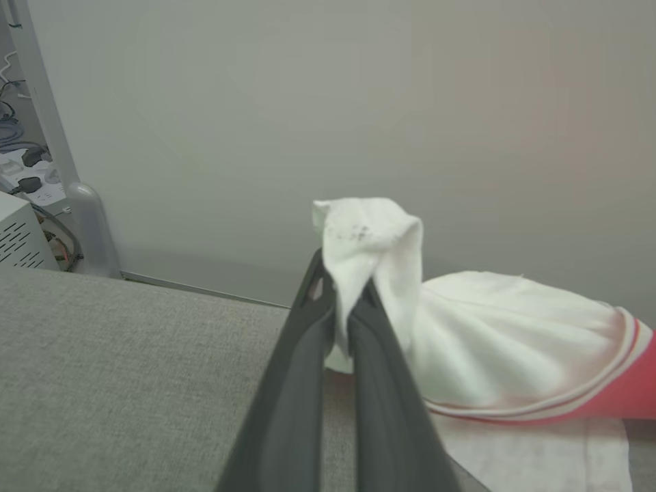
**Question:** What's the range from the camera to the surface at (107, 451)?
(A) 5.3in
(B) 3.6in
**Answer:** (A) 5.3in

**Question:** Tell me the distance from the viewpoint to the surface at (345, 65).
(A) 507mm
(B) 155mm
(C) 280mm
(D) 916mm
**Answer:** (C) 280mm

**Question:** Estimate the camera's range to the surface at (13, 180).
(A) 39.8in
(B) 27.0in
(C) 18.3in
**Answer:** (B) 27.0in

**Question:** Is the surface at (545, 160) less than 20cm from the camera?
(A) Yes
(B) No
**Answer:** (B) No

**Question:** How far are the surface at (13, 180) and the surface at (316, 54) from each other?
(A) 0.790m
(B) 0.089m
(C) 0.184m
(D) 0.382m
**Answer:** (A) 0.790m

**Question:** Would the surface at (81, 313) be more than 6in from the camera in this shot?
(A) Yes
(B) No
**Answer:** (A) Yes

